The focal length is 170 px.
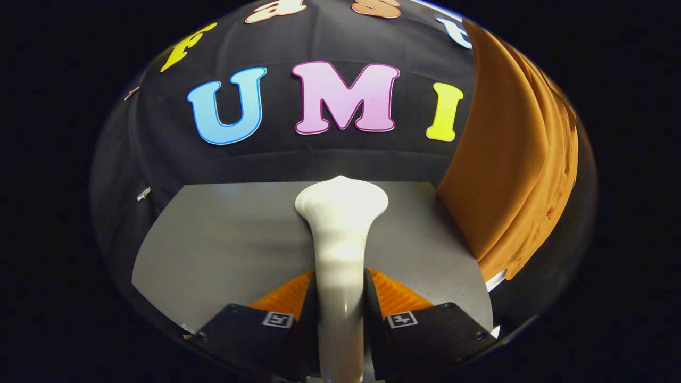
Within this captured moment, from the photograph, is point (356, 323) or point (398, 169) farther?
point (398, 169)

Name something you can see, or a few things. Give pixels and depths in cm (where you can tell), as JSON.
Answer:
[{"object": "plain rust-orange garment", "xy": [511, 159]}, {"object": "flat grey table", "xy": [223, 239], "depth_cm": 18.3}, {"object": "cream-white garment steamer", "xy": [340, 223]}]

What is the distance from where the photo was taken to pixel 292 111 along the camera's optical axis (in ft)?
1.652

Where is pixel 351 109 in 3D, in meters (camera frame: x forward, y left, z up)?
(0.530, -0.025, 0.352)

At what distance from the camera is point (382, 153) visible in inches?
26.31

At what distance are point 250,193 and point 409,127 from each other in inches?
24.42

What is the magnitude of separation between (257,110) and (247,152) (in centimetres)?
18.7

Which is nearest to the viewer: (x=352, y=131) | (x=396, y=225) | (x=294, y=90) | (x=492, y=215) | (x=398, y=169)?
(x=492, y=215)

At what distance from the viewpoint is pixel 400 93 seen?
0.503 meters

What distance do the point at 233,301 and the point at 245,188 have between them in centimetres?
21.3

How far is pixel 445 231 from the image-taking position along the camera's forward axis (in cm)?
20.2

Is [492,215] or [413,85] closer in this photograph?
[492,215]

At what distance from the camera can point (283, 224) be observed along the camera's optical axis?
0.212 meters

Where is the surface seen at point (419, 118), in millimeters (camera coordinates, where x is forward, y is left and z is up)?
(577, -299, 366)

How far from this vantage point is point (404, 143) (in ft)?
2.122

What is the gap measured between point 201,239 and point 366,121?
2.018 ft

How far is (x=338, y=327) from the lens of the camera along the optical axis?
93 mm

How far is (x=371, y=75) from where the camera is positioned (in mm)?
444
